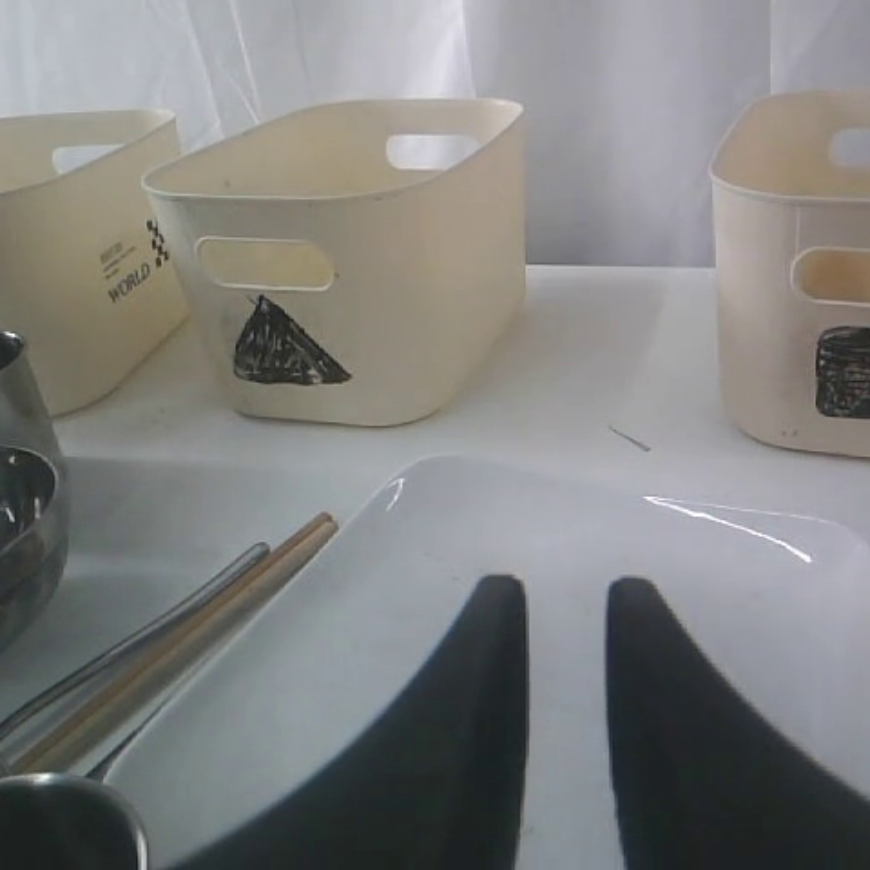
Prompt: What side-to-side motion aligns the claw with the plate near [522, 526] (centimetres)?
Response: left by 1.6 centimeters

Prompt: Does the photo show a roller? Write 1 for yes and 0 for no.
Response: 0

